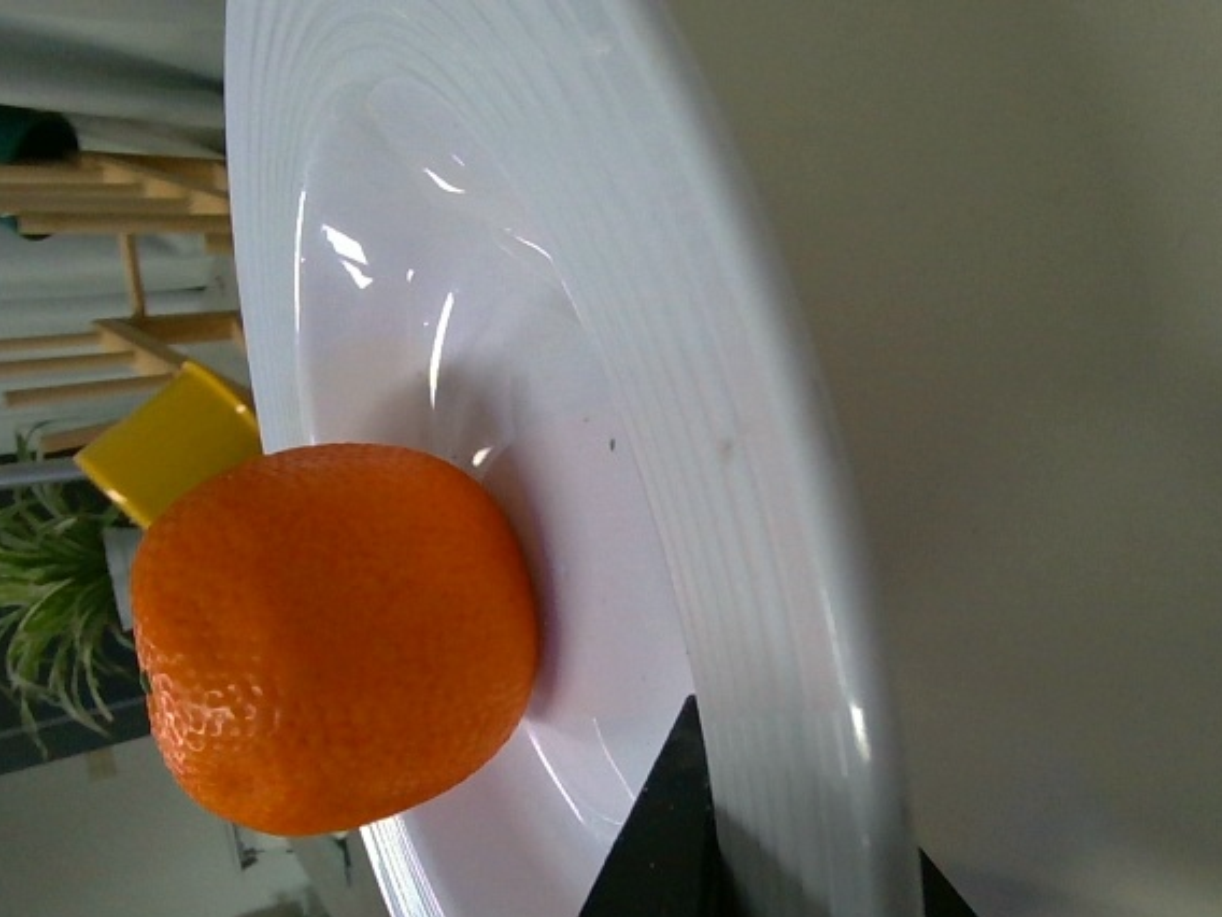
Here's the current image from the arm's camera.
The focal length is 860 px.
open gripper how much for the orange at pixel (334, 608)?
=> Approximately 6 cm.
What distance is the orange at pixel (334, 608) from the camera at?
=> Estimated at 13 cm.
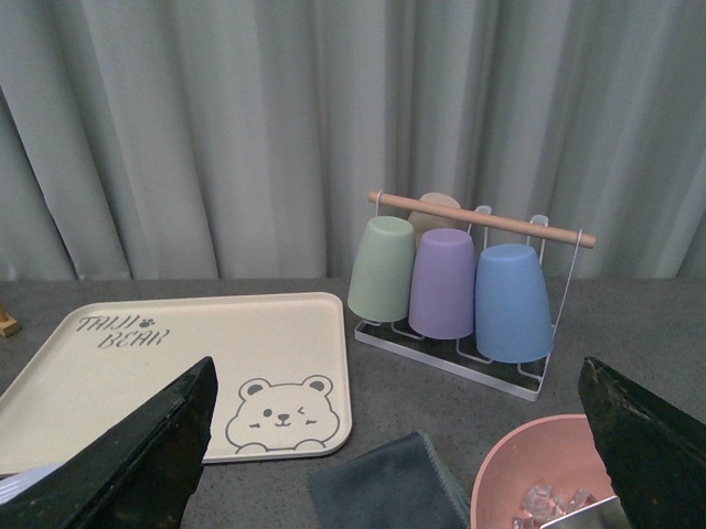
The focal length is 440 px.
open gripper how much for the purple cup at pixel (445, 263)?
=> Approximately 6 cm.
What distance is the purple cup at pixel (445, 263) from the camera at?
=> Estimated at 44 cm.
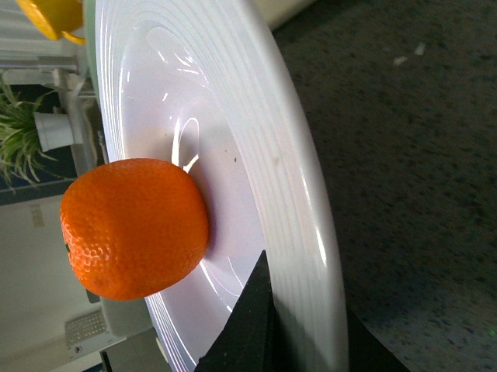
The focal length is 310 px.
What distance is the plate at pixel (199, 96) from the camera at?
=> Estimated at 13 cm.
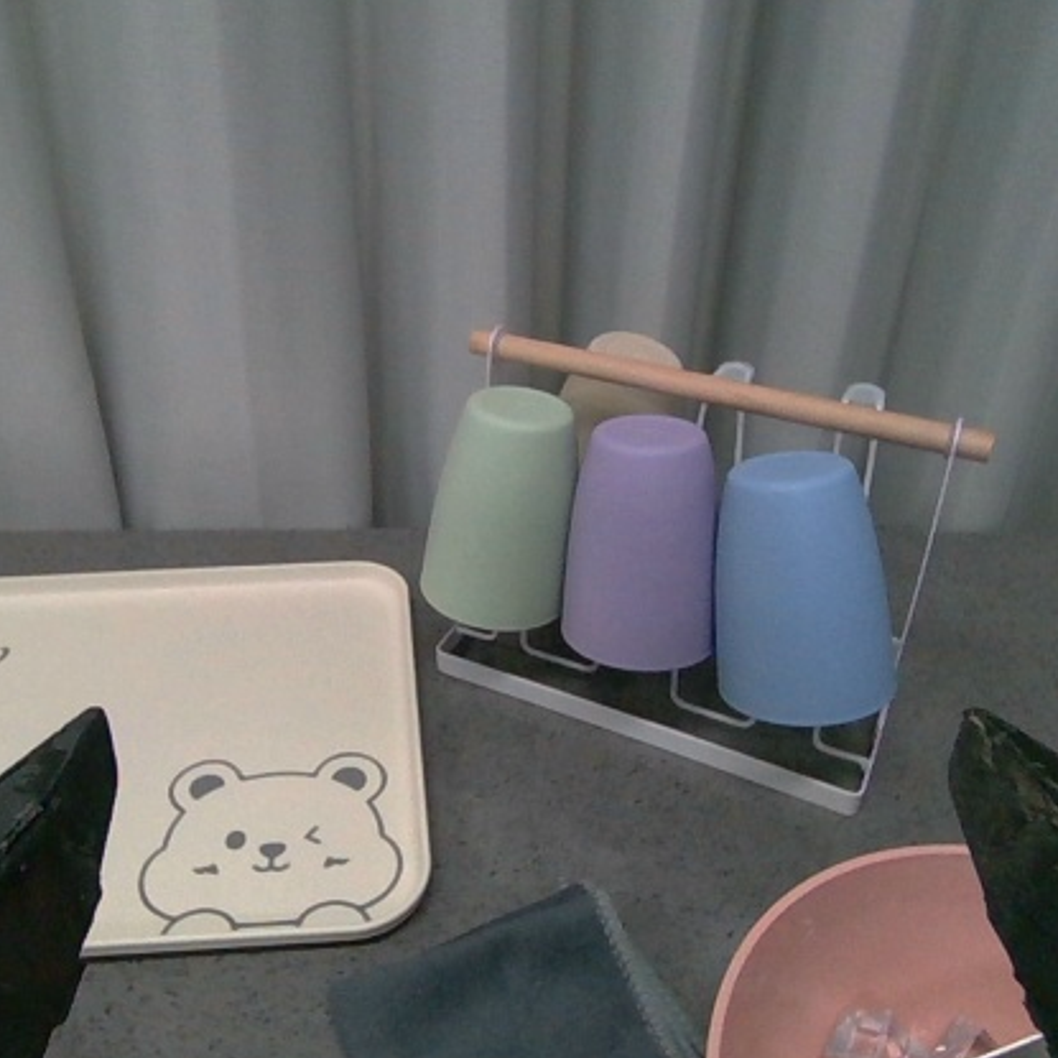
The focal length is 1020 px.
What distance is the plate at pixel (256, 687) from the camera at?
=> Estimated at 55 cm.
